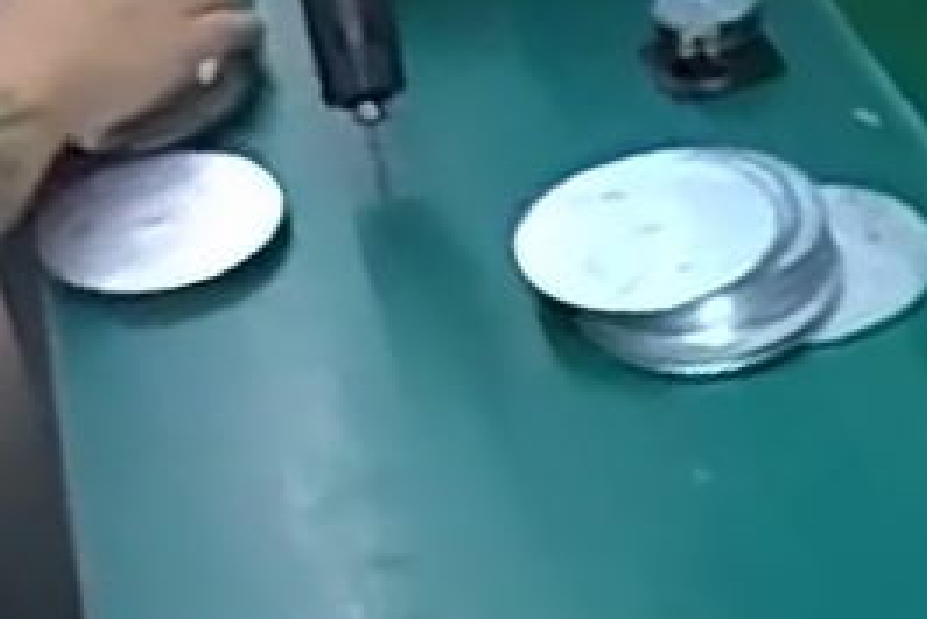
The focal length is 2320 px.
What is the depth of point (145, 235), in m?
0.898
